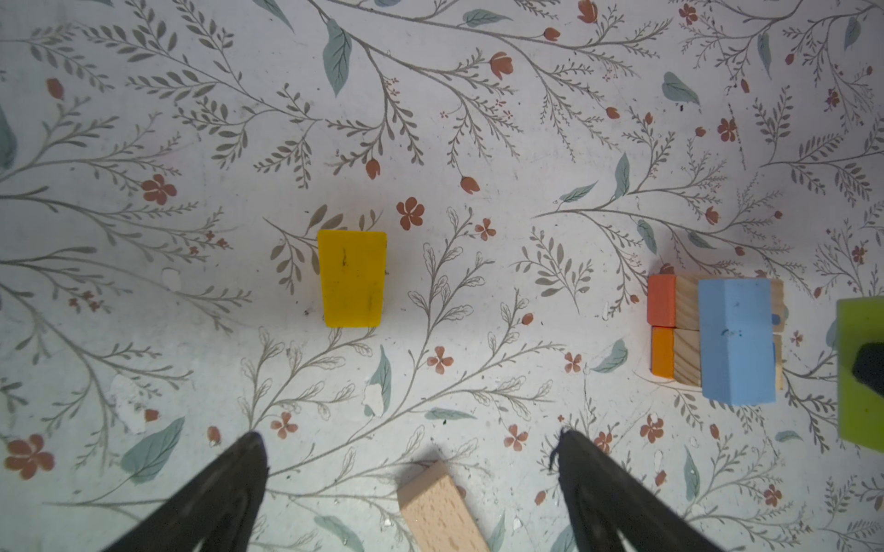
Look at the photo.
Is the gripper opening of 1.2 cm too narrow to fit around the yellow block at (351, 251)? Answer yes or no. Yes.
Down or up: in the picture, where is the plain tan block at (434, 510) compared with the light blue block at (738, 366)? Down.
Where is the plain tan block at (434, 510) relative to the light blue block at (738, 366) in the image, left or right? Left.
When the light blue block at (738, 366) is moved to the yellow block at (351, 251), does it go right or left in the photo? Left.
